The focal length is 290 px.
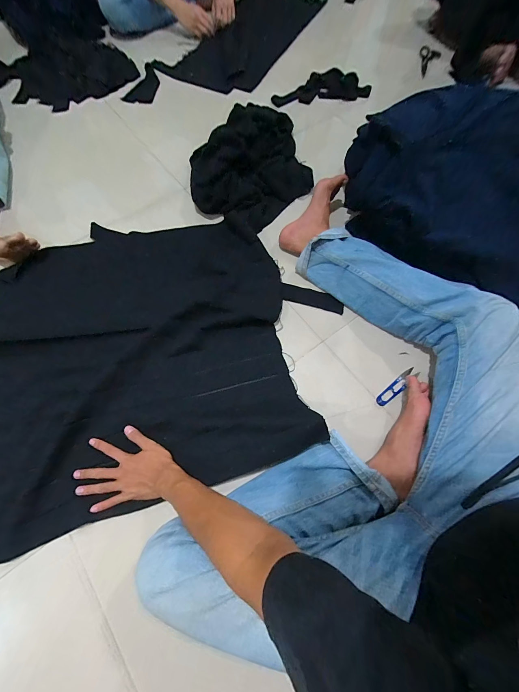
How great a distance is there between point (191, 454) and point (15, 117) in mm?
1334

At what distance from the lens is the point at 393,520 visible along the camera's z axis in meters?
0.42

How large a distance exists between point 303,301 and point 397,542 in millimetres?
477

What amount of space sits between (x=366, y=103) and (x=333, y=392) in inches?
41.63

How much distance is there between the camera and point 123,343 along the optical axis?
0.62 meters

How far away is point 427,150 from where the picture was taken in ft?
2.08

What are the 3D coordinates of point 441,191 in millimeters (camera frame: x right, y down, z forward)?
(412, -350, 647)

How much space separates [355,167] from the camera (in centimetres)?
74.6

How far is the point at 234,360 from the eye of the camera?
0.62m

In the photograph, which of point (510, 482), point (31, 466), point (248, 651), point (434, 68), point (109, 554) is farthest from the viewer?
point (434, 68)

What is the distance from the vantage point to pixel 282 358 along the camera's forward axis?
62.5 centimetres

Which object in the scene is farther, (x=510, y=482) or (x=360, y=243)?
(x=360, y=243)

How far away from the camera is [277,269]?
28.02 inches

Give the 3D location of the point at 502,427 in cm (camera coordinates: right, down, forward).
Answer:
(37.9, 12.8, 44.7)

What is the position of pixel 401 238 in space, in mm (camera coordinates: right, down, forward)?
(350, -267, 707)

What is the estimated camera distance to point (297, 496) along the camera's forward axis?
0.46 m

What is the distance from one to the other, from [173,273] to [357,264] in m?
0.43

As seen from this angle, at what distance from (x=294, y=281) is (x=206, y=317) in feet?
0.76

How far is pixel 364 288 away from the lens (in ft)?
2.05

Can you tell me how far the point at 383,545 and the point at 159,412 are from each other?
431 millimetres

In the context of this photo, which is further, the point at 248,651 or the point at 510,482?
the point at 510,482

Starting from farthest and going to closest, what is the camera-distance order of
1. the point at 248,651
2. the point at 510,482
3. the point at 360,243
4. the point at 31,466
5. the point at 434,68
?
the point at 434,68
the point at 360,243
the point at 31,466
the point at 510,482
the point at 248,651

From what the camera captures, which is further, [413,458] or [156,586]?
[413,458]
